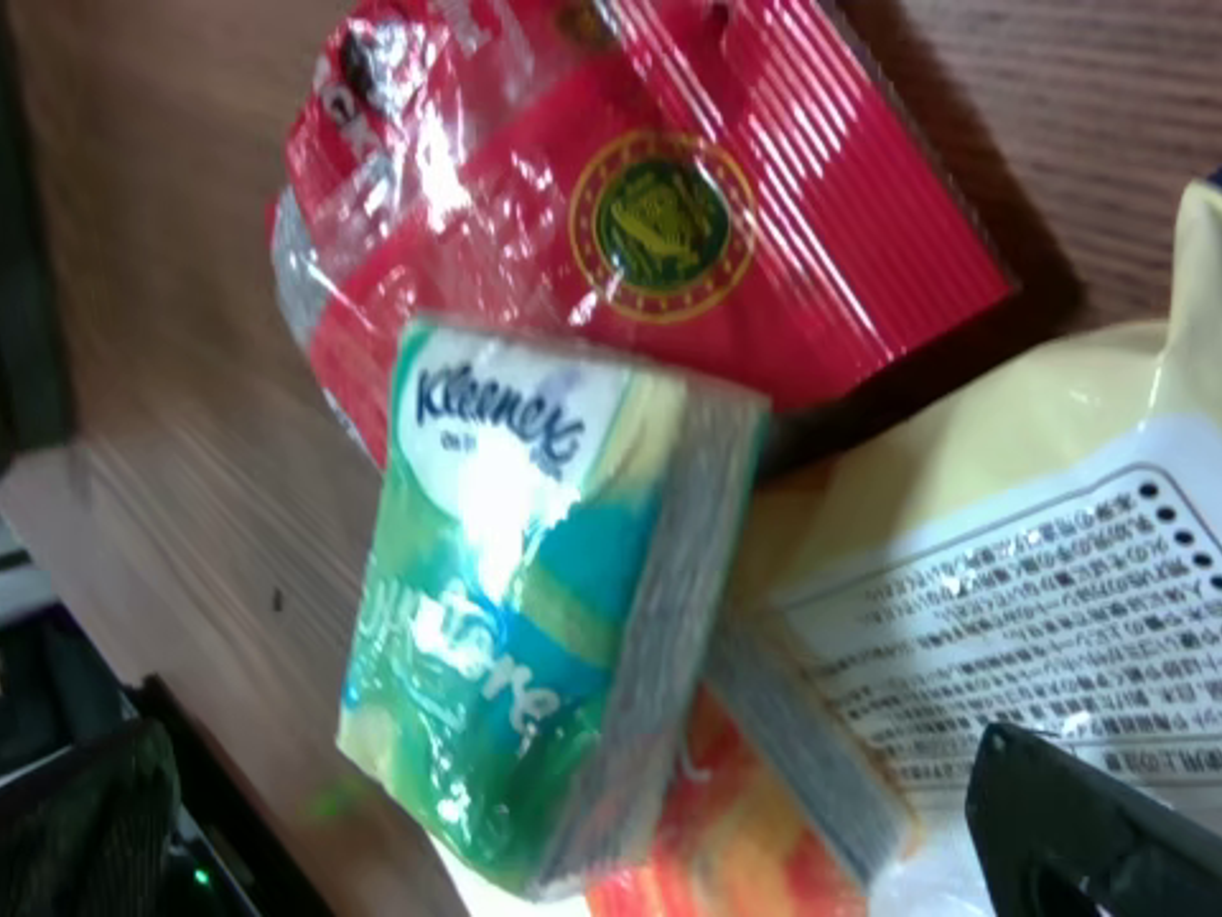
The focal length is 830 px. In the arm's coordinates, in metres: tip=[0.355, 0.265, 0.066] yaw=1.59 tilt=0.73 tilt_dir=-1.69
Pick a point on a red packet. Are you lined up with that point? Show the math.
Red packet: pixel (627, 174)
Spot straight below the gripper: (713, 653)
Offset right in the image ≈ -0.031 m
Offset up in the image ≈ 0.063 m
Image right, in the arm's axes = (cos(yaw), sin(yaw)) = (cos(1.59), sin(1.59)) = (-0.019, 1.000)
Image up, in the arm's axes = (-sin(yaw), cos(yaw)) = (-1.000, -0.019)
Move = offset right * image right + offset up * image up = -0.031 * (-0.019, 1.000) + 0.063 * (-1.000, -0.019) = (-0.062, -0.032) m
Goal = tip + move = (0.355, 0.265) + (-0.062, -0.032) = (0.293, 0.233) m
Length of the move = sqrt((-0.062)^2 + (-0.032)^2) = 0.070 m
Lined up (within 0.02 m)? 0.070 >= 0.02, so no
